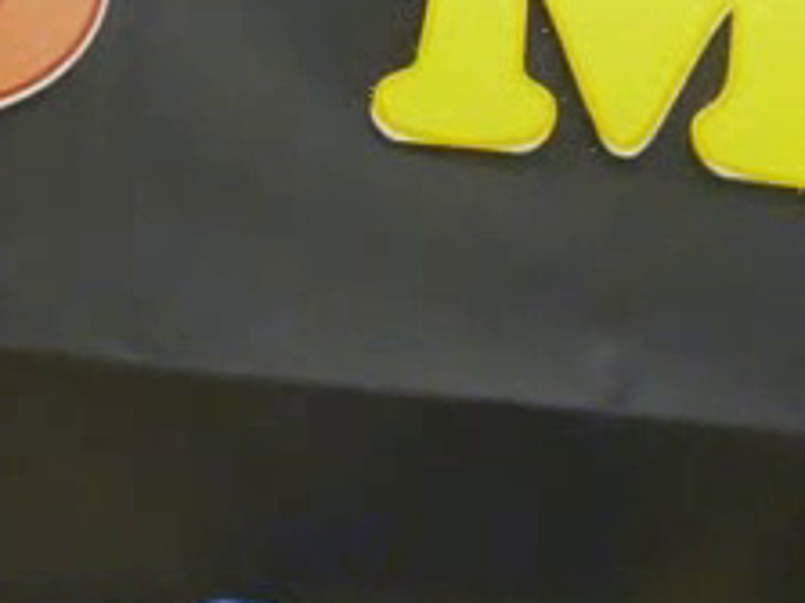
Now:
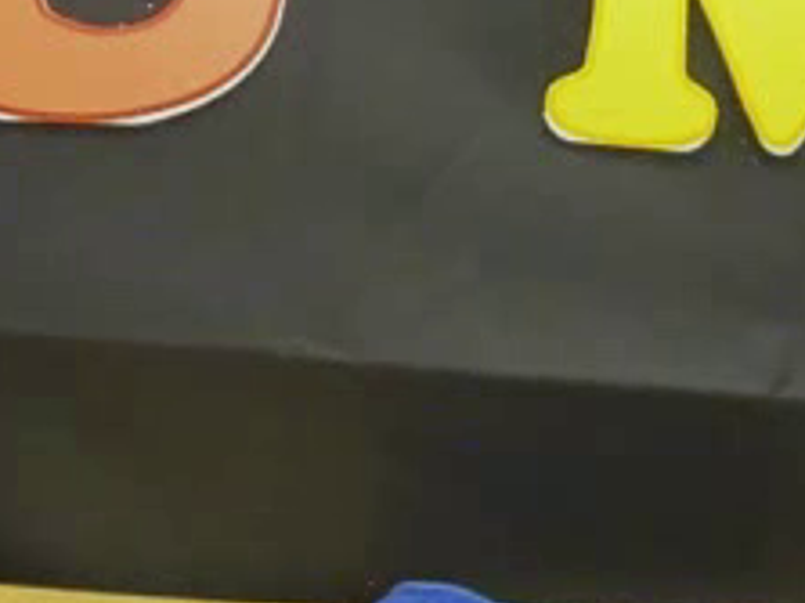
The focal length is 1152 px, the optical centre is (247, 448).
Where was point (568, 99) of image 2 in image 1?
[397, 97]
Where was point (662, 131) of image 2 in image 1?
[497, 131]
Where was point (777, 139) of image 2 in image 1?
[622, 140]
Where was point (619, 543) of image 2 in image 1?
[443, 563]
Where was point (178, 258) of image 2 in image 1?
out of view
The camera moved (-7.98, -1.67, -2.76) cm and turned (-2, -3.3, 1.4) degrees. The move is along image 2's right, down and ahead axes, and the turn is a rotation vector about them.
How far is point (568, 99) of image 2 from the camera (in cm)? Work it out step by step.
Match in image 1: (397, 97)
Lens distortion: too large to triangulate
Depth ≈ 68.0 cm
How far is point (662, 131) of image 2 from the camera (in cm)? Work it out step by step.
Match in image 1: (497, 131)
Lens distortion: too large to triangulate
Depth ≈ 67.6 cm
